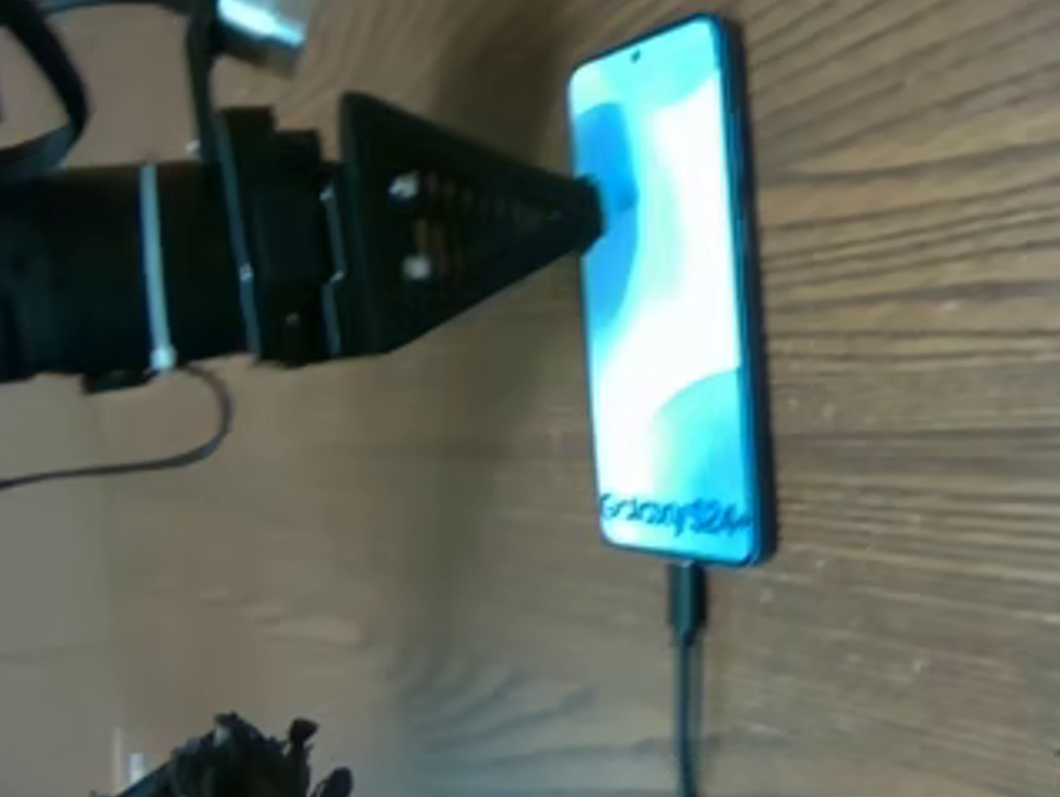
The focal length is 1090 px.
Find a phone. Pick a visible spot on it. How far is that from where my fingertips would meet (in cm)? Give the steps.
Where the fingertips would meet: pixel (694, 787), depth ≈ 9.5 cm
Phone: pixel (658, 91), depth ≈ 32.5 cm
Ahead = object depth - fingertip depth = 32.5 - 9.5 = 23.0 cm
Right of the fingertips ≈ -1.1 cm
Down from the fingertips ≈ -12.4 cm
Distance = √(ahead² + right² + down²) = √(23.0² + (-1.1)² + (-12.4)²) = 26.2 cm
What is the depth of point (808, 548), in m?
0.307
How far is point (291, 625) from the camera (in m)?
0.605
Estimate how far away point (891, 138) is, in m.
0.273
